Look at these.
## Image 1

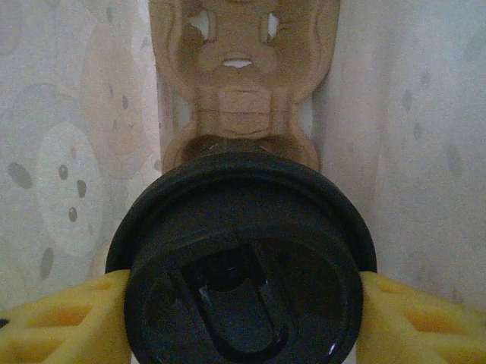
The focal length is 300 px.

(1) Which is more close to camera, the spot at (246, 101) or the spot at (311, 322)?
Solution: the spot at (311, 322)
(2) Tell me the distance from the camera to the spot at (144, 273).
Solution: 73 millimetres
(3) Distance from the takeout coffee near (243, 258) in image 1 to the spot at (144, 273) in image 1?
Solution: 25 millimetres
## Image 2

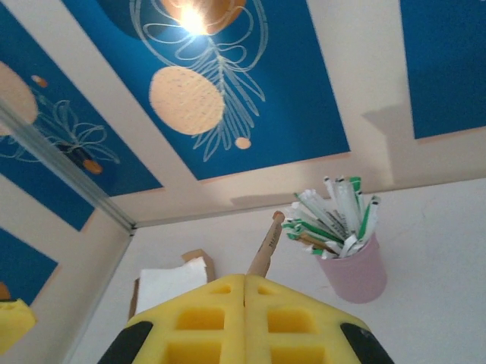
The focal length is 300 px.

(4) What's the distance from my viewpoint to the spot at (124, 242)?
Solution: 1089 millimetres
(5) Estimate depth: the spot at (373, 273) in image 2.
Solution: 507 millimetres
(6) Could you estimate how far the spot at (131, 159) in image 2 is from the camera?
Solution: 841 millimetres
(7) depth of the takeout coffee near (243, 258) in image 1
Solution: 76 millimetres
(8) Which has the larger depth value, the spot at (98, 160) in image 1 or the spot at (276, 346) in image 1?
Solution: the spot at (98, 160) in image 1
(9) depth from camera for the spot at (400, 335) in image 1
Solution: 64 millimetres
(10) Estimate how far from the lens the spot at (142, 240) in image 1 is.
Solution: 85 millimetres
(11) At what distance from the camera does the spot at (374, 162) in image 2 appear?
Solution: 666 millimetres
